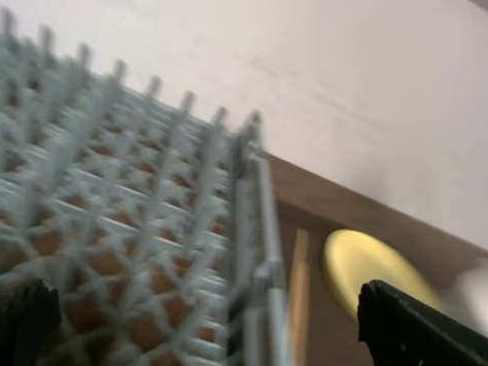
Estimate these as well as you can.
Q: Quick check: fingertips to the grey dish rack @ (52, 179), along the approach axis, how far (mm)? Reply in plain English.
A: The approach-axis offset between the TCP and the grey dish rack is 240 mm.
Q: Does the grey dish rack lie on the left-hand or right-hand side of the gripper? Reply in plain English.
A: Measured against the claw, the grey dish rack lies left.
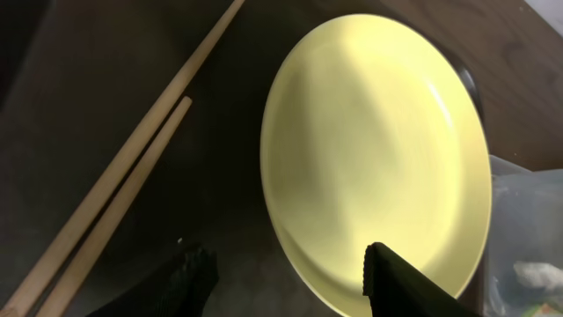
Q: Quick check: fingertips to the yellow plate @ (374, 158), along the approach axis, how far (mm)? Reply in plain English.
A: The approach-axis offset between the TCP and the yellow plate is 99 mm.
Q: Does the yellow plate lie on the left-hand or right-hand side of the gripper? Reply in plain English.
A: Measured against the claw, the yellow plate lies right.
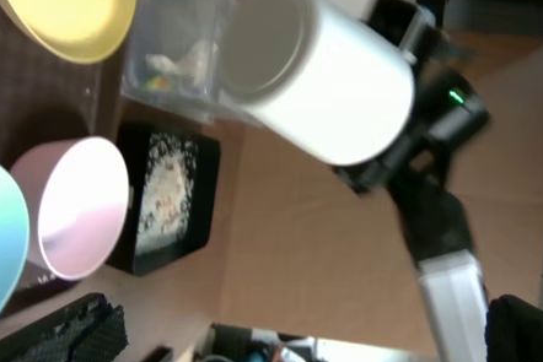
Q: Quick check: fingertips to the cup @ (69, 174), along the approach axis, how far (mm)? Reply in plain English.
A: The approach-axis offset between the TCP and the cup @ (69, 174) is 252 mm.
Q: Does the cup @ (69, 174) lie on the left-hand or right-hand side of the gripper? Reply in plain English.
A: Measured against the claw, the cup @ (69, 174) lies left.
